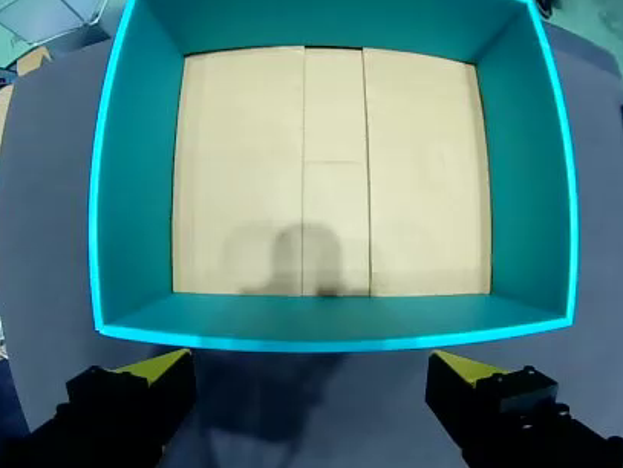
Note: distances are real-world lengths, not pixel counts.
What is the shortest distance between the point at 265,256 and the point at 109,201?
164 mm

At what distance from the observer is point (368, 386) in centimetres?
33.3

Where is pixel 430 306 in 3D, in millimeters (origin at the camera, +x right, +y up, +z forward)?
(107, -65, 273)

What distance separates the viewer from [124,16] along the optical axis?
0.20 meters

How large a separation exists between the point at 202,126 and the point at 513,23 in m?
0.35

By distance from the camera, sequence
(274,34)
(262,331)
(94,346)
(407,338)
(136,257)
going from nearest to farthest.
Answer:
(407,338)
(262,331)
(136,257)
(274,34)
(94,346)

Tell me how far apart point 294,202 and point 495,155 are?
226 mm

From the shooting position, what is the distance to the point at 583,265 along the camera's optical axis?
331 millimetres

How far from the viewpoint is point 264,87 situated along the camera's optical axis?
327mm

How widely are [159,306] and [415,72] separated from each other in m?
0.36

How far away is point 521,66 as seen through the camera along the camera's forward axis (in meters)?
0.23

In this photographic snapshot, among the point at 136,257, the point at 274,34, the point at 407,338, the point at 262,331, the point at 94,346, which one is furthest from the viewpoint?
the point at 94,346

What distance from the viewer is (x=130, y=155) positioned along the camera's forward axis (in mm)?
240

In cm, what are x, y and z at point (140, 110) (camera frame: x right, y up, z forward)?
(-15.4, 11.0, 24.6)

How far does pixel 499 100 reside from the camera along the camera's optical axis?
0.932ft

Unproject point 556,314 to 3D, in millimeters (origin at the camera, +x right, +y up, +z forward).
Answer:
(200, -65, 204)

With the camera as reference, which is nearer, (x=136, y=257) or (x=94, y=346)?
(x=136, y=257)

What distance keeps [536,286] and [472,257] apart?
0.09 m

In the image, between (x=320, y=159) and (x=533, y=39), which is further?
(x=320, y=159)

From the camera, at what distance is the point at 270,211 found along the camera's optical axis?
32.7 centimetres

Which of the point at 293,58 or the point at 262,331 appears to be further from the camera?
the point at 293,58

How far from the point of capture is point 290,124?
32.7 cm

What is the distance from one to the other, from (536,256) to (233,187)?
30.3cm
